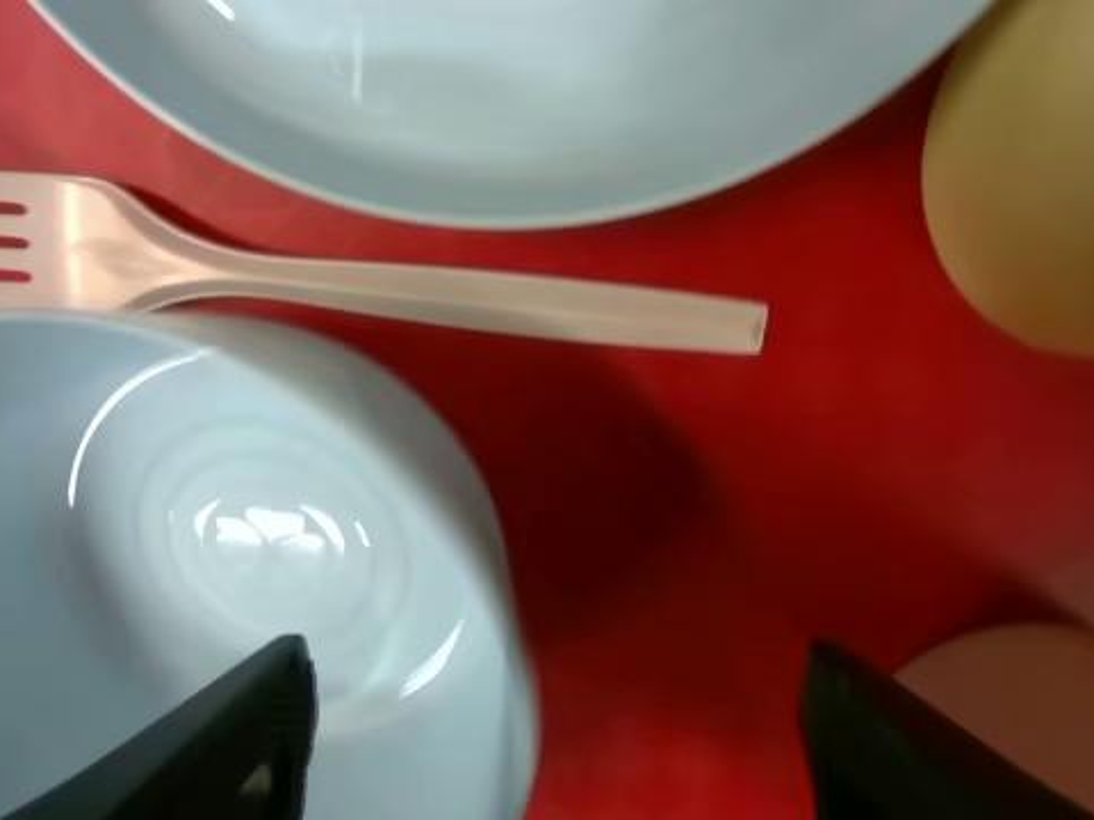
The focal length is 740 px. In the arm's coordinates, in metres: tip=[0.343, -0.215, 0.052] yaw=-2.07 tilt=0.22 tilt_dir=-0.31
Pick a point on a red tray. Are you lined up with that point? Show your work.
Red tray: pixel (864, 479)
Where the gripper would land: (571, 512)
Error right in the picture: about 0.058 m
Error up in the picture: about 0.009 m
Picture right, in the arm's axes = (cos(yaw), sin(yaw)) = (cos(-2.07), sin(-2.07)) = (-0.479, -0.878)
Picture up, in the arm's axes = (-sin(yaw), cos(yaw)) = (0.878, -0.479)
Move = error right * picture right + error up * picture up = 0.058 * (-0.479, -0.878) + 0.009 * (0.878, -0.479) = (-0.020, -0.055) m
Goal = tip + move = (0.343, -0.215) + (-0.020, -0.055) = (0.323, -0.270) m
Distance to move = sqrt((-0.020)^2 + (-0.055)^2) = 0.059 m
Lined up (within 0.02 m)? 0.059 >= 0.02, so no
